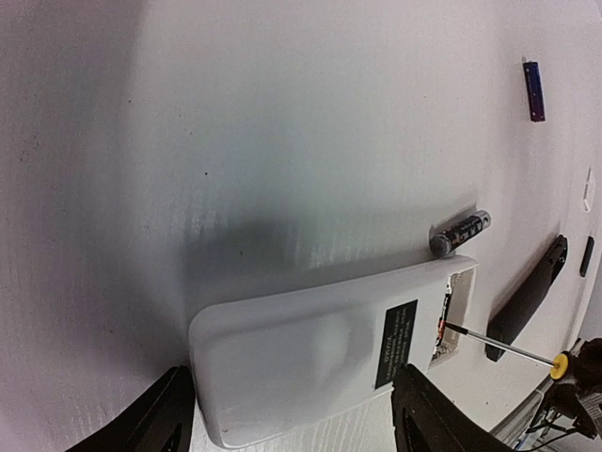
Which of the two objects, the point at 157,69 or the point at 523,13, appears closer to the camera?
the point at 157,69

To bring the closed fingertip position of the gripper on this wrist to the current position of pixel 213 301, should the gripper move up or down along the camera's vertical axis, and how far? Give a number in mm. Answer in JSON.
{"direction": "up", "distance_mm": 27}

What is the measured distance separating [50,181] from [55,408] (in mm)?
77

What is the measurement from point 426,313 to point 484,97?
0.388 feet

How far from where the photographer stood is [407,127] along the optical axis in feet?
0.393

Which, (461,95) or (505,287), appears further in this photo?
(505,287)

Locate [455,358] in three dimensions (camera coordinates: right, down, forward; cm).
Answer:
(10.5, 8.8, 17.5)

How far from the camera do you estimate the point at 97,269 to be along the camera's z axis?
0.079 metres

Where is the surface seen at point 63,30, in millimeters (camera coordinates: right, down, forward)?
(-63, -52, 62)

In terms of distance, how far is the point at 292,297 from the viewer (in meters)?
0.098

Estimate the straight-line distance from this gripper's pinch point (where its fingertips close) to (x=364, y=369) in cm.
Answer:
3.0

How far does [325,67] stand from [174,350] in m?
0.106

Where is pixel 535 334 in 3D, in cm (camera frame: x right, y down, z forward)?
(26.6, 12.5, 26.5)

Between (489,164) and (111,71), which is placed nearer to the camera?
(111,71)

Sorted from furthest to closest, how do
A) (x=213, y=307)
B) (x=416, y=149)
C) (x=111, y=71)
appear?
(x=416, y=149)
(x=213, y=307)
(x=111, y=71)

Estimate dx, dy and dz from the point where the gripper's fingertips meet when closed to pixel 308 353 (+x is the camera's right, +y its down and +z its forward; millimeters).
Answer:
(5, -12, 0)

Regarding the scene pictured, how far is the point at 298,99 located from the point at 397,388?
9.7cm

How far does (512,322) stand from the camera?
0.187m

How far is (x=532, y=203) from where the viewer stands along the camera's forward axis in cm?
19.3

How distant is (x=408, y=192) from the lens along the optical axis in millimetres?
126

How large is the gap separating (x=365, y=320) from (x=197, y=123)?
81mm

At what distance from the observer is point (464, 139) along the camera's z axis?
0.456 feet

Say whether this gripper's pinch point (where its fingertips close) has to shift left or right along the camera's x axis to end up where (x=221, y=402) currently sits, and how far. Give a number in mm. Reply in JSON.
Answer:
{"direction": "left", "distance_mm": 21}

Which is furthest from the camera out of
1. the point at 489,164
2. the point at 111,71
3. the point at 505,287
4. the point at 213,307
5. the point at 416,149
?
the point at 505,287

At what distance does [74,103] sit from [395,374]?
14.7 centimetres

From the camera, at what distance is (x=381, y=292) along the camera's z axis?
0.107 metres

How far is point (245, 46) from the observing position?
0.283 feet
